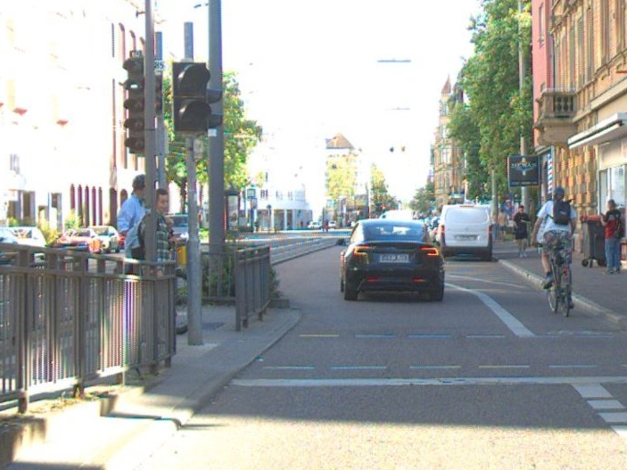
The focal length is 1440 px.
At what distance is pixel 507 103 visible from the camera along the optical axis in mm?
70228

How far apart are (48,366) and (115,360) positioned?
1956 millimetres

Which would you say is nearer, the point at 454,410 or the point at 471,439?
the point at 471,439

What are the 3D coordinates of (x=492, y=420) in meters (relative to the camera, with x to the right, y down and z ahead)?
(1.27, 1.25, 10.13)

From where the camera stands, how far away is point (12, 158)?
70584 mm

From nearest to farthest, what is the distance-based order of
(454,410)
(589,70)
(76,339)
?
(76,339)
(454,410)
(589,70)

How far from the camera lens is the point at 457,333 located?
17990mm

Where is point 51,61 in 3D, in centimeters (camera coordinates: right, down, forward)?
(-1391, -884, 7854)

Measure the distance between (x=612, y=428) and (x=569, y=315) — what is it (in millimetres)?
12302

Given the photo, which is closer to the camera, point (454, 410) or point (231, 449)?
point (231, 449)

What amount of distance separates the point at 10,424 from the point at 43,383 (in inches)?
43.0

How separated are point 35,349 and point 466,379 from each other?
16.2 ft

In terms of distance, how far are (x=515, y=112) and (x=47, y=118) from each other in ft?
84.7

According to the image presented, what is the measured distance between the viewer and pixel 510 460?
8.51m

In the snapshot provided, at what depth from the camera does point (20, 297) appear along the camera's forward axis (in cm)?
866

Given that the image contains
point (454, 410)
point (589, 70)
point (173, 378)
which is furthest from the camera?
point (589, 70)

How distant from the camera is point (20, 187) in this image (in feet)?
238

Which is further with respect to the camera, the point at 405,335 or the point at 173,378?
the point at 405,335

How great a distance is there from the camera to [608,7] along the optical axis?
129 ft

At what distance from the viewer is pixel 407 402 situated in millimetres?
11138

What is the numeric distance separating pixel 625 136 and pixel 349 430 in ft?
91.6

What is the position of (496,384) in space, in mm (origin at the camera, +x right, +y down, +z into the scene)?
(1553, 1219, 12185)

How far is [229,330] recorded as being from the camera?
1815cm
